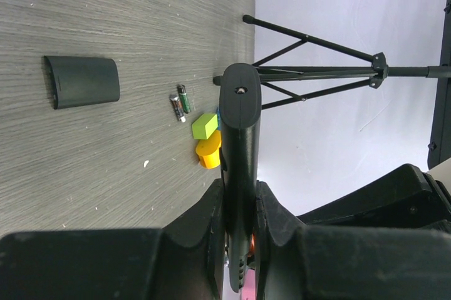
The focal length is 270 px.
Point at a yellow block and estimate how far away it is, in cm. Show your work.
Location: (207, 150)
Edges: (208, 138), (208, 168)
Size in pixels = 168 - 138 = 30 px
Physical size ~ 5.0 cm
Depth = focal length * physical size / size in pixels = 270 * 5.0 / 30 = 45.0 cm
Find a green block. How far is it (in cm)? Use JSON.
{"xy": [205, 125], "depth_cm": 42.7}
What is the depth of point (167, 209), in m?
0.385
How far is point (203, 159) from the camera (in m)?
0.449
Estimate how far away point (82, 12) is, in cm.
22.4
